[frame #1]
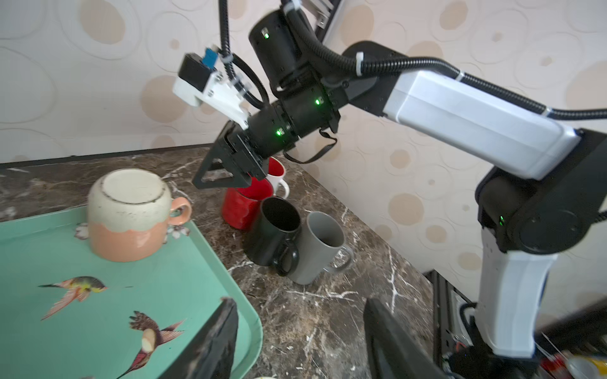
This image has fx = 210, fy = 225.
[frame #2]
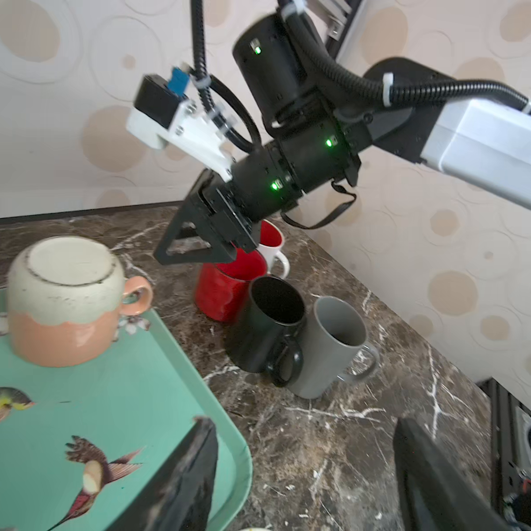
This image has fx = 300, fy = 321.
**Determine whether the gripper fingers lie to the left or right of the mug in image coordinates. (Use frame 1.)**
right

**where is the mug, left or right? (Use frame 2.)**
left

